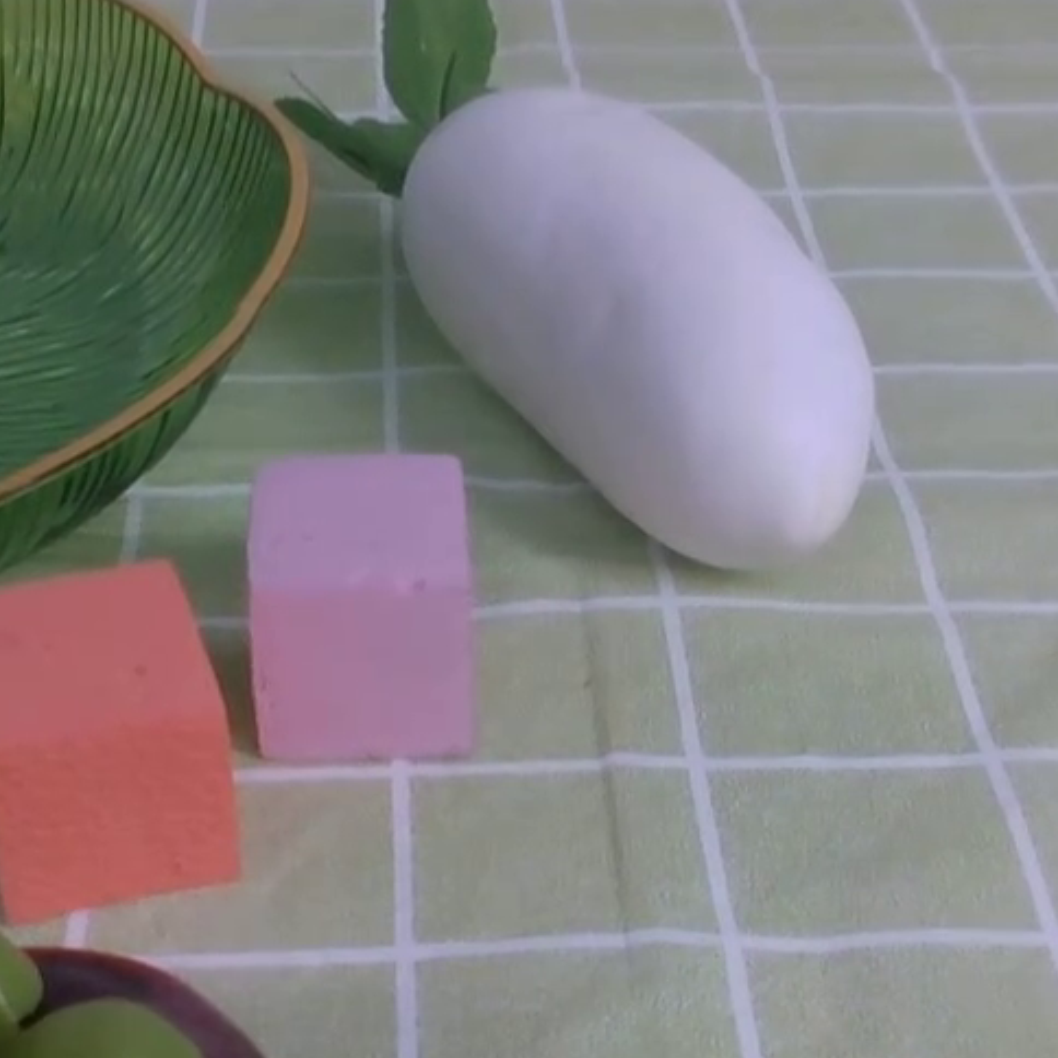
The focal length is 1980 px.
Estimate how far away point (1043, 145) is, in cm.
47.1
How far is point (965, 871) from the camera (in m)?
0.299
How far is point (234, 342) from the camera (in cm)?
33.5
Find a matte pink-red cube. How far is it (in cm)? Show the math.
Pixel: (355, 541)
Edges: (356, 454), (367, 758)
Apparent size = sqrt((367 - 356)^2 + (758 - 454)^2) = 304 px
True size: about 4.8 cm
Depth = focal length * true size / apparent size = 1980 * 4.8 / 304 = 31.3 cm
